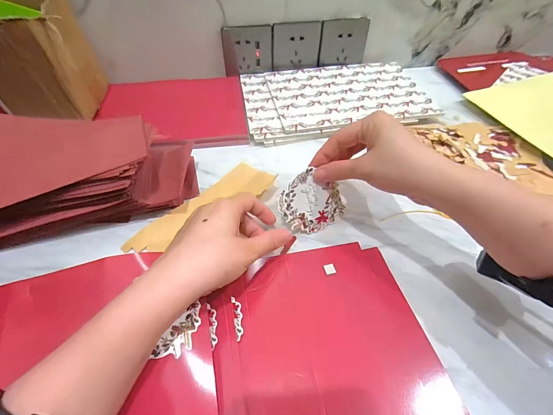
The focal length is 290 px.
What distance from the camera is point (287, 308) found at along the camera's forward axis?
0.28 m

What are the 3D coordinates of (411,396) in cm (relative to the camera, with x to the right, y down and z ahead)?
(11.1, 15.5, 24.1)

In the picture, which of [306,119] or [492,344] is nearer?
[492,344]

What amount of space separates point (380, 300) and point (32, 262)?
382mm

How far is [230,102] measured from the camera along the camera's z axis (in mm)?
578

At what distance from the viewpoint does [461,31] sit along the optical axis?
0.56 m

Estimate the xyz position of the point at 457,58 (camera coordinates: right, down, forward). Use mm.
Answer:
(394, -326, 640)

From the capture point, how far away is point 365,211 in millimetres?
370

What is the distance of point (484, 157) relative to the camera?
0.41 metres

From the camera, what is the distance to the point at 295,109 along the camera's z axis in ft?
1.52

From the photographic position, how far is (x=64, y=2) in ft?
1.31

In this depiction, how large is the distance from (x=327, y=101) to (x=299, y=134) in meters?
0.09

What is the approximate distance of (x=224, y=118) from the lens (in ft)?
1.91

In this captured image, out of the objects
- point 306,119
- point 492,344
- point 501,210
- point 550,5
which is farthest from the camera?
point 550,5

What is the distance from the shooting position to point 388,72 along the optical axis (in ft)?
1.77

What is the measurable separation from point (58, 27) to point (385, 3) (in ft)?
1.62

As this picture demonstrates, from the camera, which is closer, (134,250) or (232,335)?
(232,335)

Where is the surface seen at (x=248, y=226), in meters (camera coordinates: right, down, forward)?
(-0.030, 0.020, 0.318)

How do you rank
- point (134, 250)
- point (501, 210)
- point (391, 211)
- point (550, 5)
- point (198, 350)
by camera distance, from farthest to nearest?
1. point (550, 5)
2. point (391, 211)
3. point (134, 250)
4. point (198, 350)
5. point (501, 210)

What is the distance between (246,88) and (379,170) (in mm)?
329

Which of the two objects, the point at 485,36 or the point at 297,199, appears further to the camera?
the point at 485,36

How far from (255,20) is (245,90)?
0.362 ft

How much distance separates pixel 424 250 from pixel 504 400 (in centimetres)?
14.4
